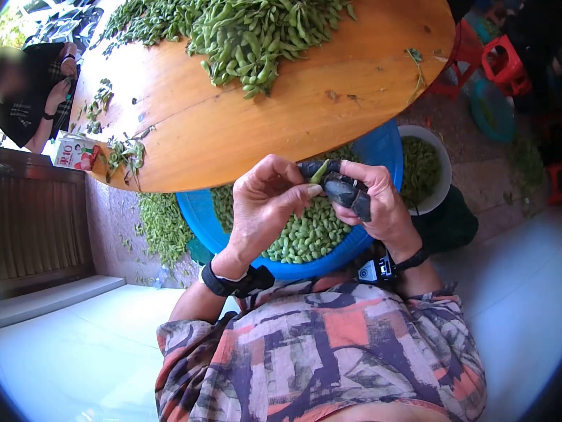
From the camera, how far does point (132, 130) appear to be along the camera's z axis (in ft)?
1.003

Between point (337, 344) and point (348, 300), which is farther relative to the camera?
point (348, 300)

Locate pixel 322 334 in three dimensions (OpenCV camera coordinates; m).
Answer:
(0.053, 0.157, 0.239)

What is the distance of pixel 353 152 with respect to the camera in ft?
1.430

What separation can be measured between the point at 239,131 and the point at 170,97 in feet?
0.497

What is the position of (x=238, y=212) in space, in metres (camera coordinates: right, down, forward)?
(-0.047, 0.001, 0.236)

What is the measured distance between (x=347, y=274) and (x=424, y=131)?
2.153 feet

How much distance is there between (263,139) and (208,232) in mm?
207

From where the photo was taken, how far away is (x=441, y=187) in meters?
0.617

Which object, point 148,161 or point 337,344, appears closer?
point 337,344

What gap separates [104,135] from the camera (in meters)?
0.321

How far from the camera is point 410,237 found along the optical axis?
0.228 meters

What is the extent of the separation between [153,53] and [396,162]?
51.0cm

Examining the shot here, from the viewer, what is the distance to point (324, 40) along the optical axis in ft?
0.827

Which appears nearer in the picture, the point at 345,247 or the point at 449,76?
the point at 345,247

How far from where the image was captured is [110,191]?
3.964 ft

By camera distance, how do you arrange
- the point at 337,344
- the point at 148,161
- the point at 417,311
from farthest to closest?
1. the point at 148,161
2. the point at 417,311
3. the point at 337,344

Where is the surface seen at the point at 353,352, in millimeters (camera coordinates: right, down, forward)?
(85, 164, 199)

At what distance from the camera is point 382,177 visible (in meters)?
0.218

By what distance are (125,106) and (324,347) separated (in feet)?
1.717

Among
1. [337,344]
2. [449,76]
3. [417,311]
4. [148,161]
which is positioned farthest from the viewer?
[449,76]

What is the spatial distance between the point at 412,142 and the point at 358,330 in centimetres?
70.8

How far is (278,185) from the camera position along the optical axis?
0.280 m
